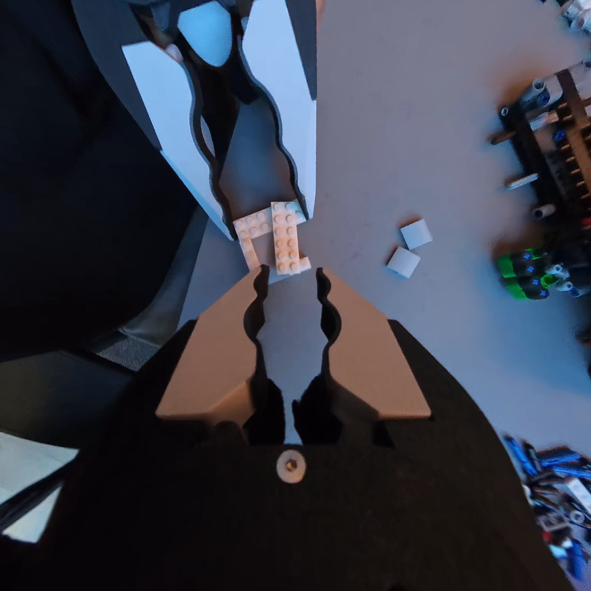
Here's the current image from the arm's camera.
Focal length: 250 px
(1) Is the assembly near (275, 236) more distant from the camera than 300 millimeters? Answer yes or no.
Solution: No
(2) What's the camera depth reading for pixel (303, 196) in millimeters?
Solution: ~154 millimeters
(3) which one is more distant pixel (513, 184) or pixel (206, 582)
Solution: Pixel (513, 184)
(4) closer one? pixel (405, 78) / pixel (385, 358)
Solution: Pixel (385, 358)
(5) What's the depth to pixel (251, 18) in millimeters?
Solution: ~108 millimeters
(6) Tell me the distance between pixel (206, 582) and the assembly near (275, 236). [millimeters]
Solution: ~156 millimeters
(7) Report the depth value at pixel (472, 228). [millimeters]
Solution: ~172 millimeters
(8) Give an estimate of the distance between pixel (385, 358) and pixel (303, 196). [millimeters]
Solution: ~114 millimeters
